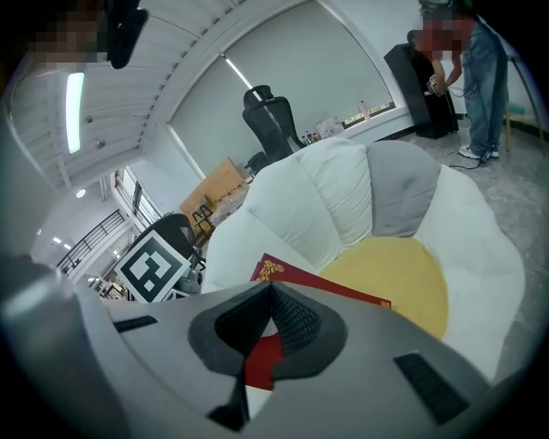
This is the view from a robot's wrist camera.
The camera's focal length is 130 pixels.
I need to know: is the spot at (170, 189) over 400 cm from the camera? No
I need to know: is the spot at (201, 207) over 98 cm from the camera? Yes
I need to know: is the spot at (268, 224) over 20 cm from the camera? Yes
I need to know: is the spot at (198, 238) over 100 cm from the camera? Yes
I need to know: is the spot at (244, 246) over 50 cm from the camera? No
